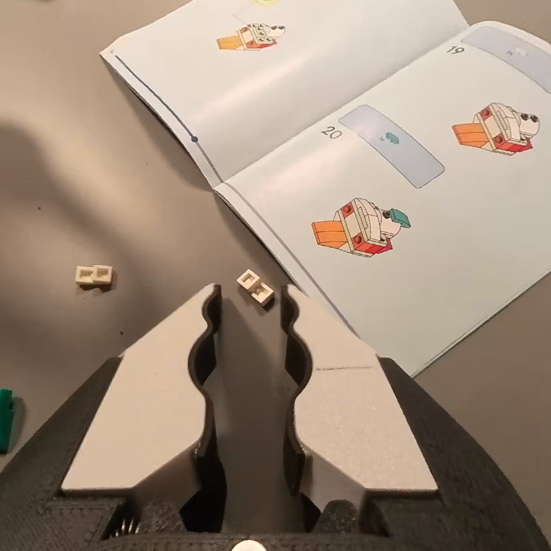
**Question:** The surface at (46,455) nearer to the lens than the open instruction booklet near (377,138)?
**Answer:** yes

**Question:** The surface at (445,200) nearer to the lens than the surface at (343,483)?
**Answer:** no

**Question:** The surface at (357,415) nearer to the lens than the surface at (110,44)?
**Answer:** yes

